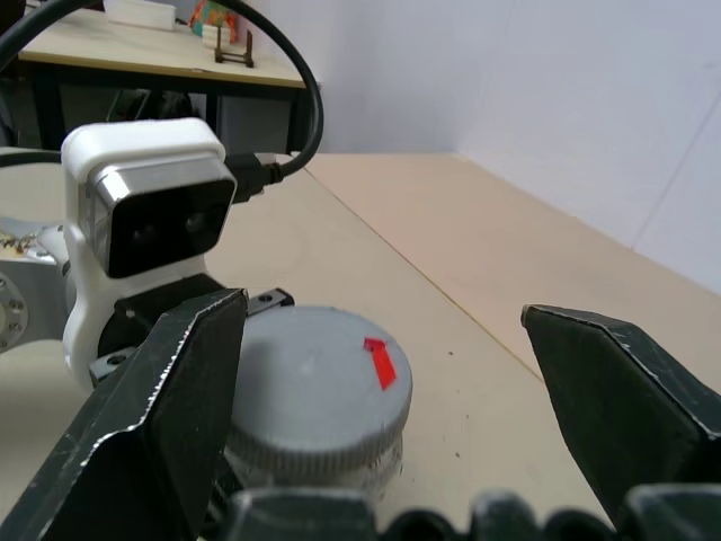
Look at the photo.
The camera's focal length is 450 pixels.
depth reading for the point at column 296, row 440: 95 mm
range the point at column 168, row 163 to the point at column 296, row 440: 88 mm
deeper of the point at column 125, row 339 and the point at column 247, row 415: The point at column 125, row 339
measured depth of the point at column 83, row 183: 125 mm
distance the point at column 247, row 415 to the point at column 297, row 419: 12 mm
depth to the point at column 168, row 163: 131 mm
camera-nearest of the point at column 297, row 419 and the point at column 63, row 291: The point at column 297, row 419
